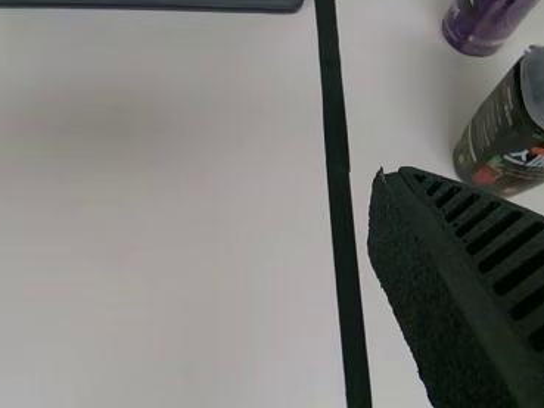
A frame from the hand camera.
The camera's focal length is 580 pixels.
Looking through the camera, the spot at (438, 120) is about 504 mm away.
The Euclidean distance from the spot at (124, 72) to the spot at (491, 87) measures 322 mm.
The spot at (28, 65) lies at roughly 478 mm from the camera.
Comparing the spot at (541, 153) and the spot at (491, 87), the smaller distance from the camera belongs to the spot at (541, 153).
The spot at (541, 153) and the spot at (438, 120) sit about 119 mm from each other.
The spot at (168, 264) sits 435 mm from the camera.
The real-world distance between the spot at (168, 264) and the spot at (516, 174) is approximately 260 mm.
